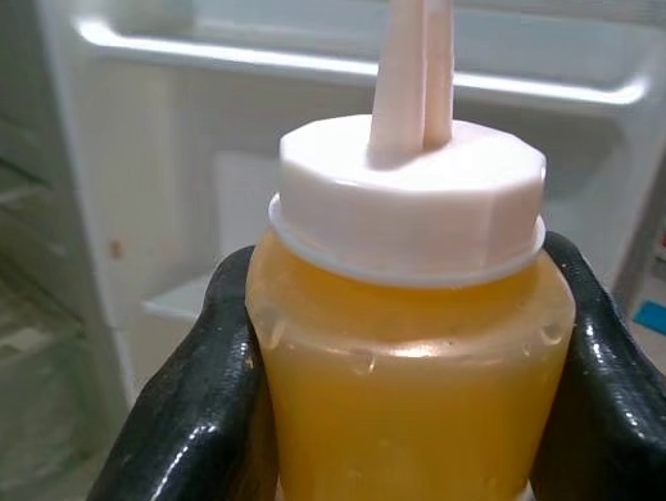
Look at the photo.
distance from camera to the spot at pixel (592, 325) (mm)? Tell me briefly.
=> 65 mm or so.
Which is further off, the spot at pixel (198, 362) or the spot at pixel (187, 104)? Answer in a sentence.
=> The spot at pixel (187, 104) is further away.
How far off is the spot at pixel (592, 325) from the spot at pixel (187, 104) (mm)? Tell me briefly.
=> About 379 mm.
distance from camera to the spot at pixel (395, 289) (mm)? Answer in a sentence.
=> It's 60 mm away.
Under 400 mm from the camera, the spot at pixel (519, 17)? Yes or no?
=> Yes.
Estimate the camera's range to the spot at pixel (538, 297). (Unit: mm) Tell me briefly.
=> Close to 65 mm.
